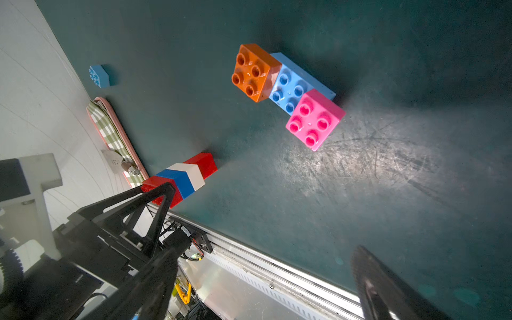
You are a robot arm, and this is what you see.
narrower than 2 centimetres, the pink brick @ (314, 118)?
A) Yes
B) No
B
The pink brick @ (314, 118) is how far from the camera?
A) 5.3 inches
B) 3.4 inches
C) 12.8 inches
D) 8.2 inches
A
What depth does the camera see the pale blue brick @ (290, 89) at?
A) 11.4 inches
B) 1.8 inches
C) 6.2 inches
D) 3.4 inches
C
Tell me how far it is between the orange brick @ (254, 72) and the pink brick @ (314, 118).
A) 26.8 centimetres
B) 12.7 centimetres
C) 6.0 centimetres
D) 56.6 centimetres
C
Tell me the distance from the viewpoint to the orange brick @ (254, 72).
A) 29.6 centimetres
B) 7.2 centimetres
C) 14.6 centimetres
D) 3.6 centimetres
C
